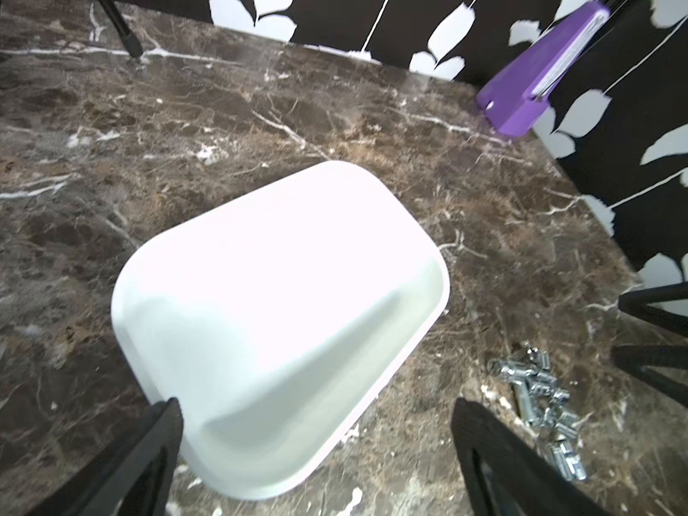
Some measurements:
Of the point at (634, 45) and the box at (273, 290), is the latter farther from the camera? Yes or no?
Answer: No
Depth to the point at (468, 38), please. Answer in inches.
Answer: 23.2
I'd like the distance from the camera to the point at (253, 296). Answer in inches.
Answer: 9.8
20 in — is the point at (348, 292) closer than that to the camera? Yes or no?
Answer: Yes
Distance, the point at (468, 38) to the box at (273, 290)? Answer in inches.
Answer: 24.8
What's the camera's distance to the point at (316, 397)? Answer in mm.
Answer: 238
